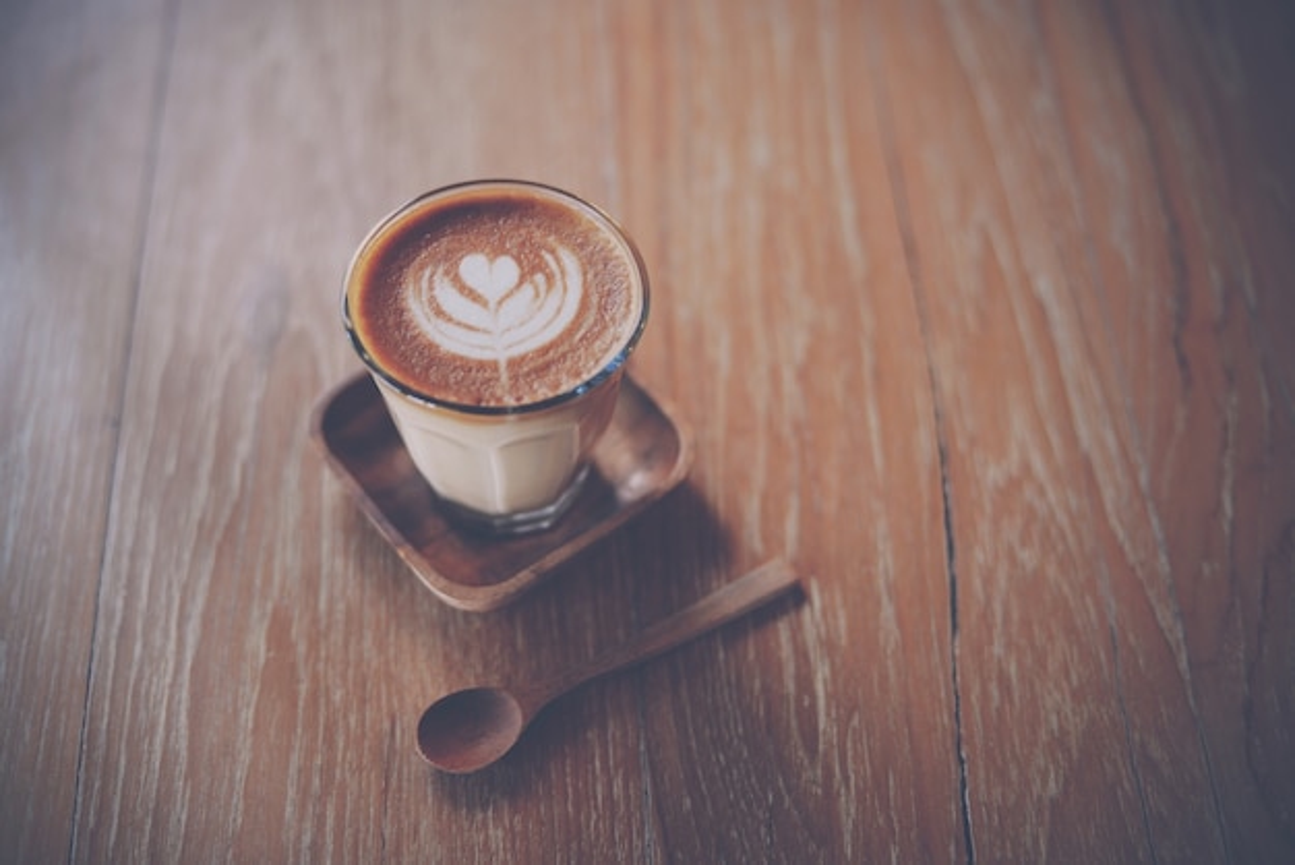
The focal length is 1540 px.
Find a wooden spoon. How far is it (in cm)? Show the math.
Position in the image: (514, 708)
Edges: (418, 750), (791, 572)
Size in pixels = sqrt((791 - 418)^2 + (750 - 572)^2) = 413 px
True size: about 12.3 cm
Distance = focal length * true size / size in pixels = 1540 * 12.3 / 413 = 45.9 cm
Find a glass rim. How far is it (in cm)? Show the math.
Position in the image: (520, 406)
Edges: (342, 311), (648, 290)
Size in pixels = sqrt((648 - 342)^2 + (311 - 290)^2) = 307 px
True size: about 9.0 cm
Distance = focal length * true size / size in pixels = 1540 * 9.0 / 307 = 45.1 cm
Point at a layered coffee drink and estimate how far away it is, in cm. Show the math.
Position in the image: (497, 340)
Edges: (485, 183), (514, 530)
Size in pixels = sqrt((514 - 485)^2 + (530 - 183)^2) = 348 px
True size: about 10.2 cm
Distance = focal length * true size / size in pixels = 1540 * 10.2 / 348 = 45.1 cm
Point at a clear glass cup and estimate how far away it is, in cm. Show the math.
Position in the image: (501, 437)
Edges: (497, 181), (505, 532)
Size in pixels = sqrt((505 - 497)^2 + (532 - 181)^2) = 351 px
True size: about 10.3 cm
Distance = focal length * true size / size in pixels = 1540 * 10.3 / 351 = 45.2 cm
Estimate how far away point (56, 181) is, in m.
0.556
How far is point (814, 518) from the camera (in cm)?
50.2
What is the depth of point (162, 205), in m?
0.553
